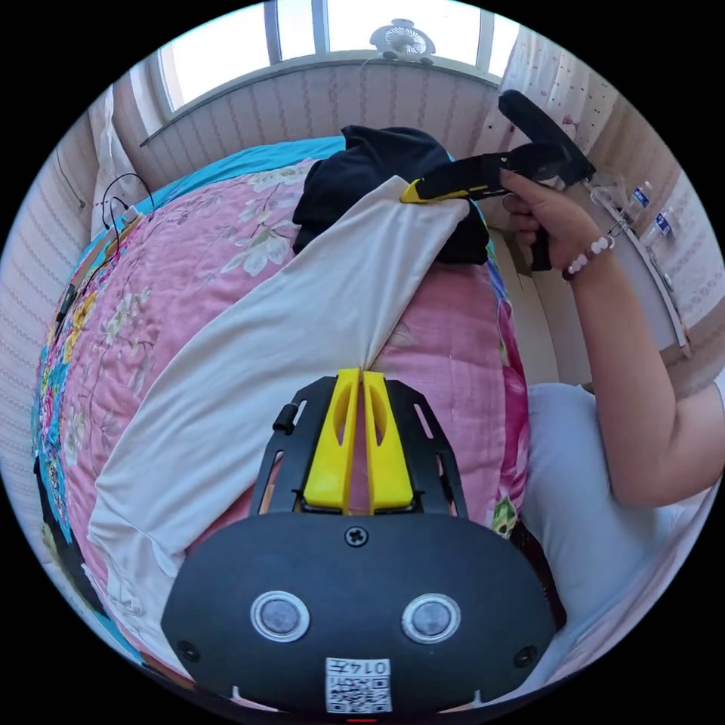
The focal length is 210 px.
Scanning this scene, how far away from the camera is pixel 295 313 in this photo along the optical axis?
0.736 ft

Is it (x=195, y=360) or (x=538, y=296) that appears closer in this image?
(x=195, y=360)

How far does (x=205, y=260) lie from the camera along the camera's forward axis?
0.907 ft

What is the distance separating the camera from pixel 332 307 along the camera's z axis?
0.225 meters

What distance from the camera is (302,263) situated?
240mm

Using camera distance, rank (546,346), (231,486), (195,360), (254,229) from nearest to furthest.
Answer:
(231,486), (195,360), (254,229), (546,346)

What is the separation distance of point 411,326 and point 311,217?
21.3 centimetres

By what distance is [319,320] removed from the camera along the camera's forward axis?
222mm

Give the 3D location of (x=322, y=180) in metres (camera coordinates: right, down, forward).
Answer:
(-0.070, -0.293, 0.250)

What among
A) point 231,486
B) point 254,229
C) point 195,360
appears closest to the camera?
point 231,486

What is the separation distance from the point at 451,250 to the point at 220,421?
13.39 inches

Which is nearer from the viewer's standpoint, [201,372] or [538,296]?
[201,372]

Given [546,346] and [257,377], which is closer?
[257,377]

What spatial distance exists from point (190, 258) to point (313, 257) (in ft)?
0.893

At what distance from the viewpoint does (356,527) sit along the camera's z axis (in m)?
0.048

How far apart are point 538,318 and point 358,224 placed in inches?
58.62

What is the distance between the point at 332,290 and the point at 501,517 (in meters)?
0.333

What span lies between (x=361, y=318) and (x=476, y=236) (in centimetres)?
19.0

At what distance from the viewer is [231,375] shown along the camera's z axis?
20.5 centimetres

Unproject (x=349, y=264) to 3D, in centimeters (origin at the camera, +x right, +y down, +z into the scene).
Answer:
(-2.1, -12.4, 23.7)

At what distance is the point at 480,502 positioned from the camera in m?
0.178

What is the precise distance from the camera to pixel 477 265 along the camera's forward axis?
267 millimetres

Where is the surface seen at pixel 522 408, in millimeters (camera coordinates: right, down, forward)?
(202, 52, 231)
